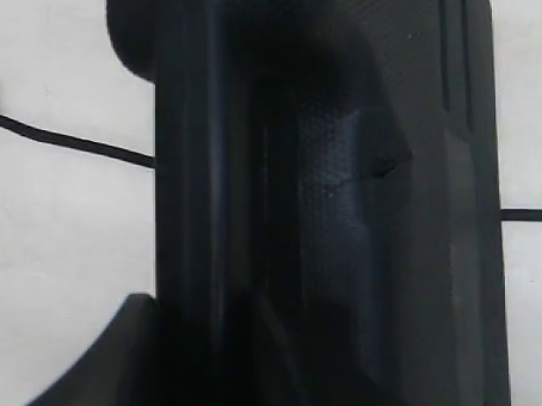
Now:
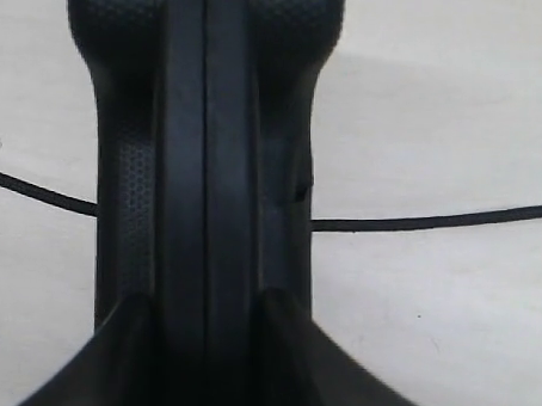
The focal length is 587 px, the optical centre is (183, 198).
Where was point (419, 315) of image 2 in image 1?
out of view
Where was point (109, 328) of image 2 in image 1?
on the gripper
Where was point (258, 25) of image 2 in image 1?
moved
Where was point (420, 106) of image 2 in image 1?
out of view
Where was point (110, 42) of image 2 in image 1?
moved
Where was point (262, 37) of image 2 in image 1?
moved
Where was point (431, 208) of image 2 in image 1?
out of view
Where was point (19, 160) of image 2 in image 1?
hidden
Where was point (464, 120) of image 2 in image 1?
out of view
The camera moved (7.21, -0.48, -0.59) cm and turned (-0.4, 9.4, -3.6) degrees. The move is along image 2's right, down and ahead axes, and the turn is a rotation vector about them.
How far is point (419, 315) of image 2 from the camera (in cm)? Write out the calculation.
Same point in image 1: out of view, so can't triangulate
Estimated depth ≈ 31.2 cm
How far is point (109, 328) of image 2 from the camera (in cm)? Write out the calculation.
Same point in image 1: it moves with the camera, so can't triangulate
Estimated depth ≈ 10.5 cm
